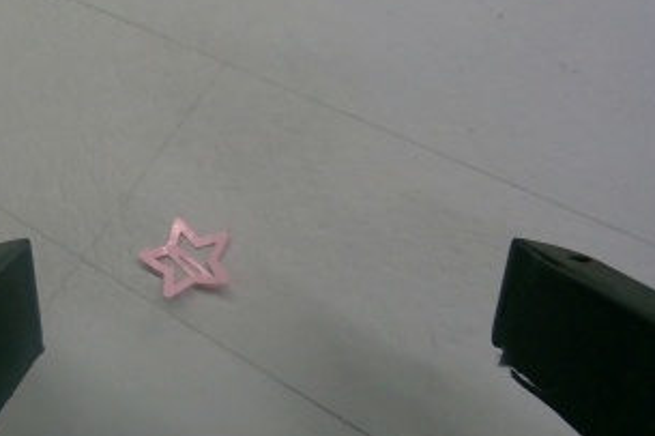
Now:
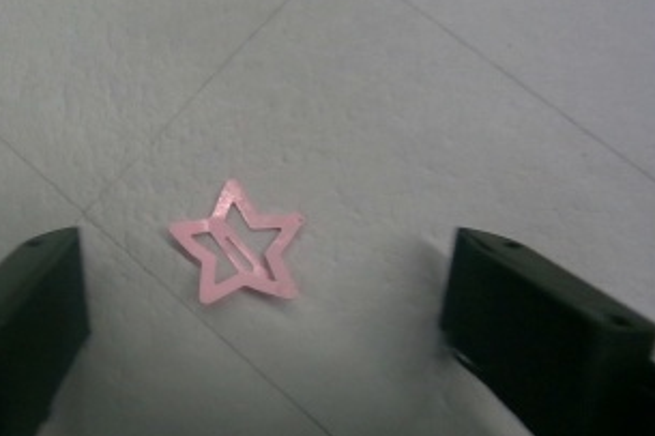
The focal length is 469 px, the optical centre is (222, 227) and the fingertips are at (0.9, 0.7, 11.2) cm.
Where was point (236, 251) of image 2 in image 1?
[188, 264]
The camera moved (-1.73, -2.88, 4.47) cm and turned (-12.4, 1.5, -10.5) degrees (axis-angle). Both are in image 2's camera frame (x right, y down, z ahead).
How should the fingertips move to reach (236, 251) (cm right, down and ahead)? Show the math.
Same point in image 1: (188, 264)
Lens distortion: small
With the camera's turn undone = (188, 264) rotated by (12.4, -1.5, 10.5) degrees = (178, 154)
Shift in y = 154 - 251 = -97 px
Pixels from centre = 154 - 227 = -73 px
Depth = (focal length · move down - pixels from centre · move ahead) / shift = (469 · (-2.88) - (-73) · 4.47) / (-97) = (-1350.72 - (-326.31)) / (-97) = -1024.41 / (-97) = 10.6 cm
Right of the camera = (x - centre x) · depth / focal length = (236 - 222) · 10.6 / 469 = 0.3 cm
Down from the camera = (y - centre y) · depth / focal length = (251 - 227) · 10.6 / 469 = 0.5 cm
Offset = (right, down, depth) - fingertips = (0.3, 0.5, 10.6) - (0.9, 0.7, 11.2) = (-0.6, -0.2, -0.6) cm
Between the fingers? yes
